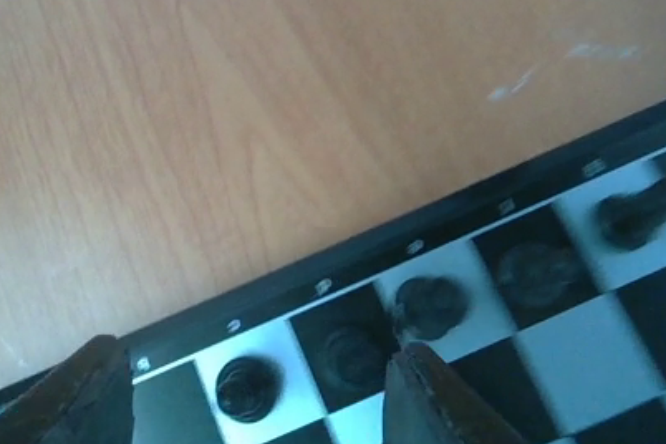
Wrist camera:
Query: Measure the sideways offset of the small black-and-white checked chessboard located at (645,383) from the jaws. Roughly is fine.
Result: 4 inches right
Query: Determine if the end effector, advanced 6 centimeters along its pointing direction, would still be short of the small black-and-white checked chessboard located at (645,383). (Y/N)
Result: Y
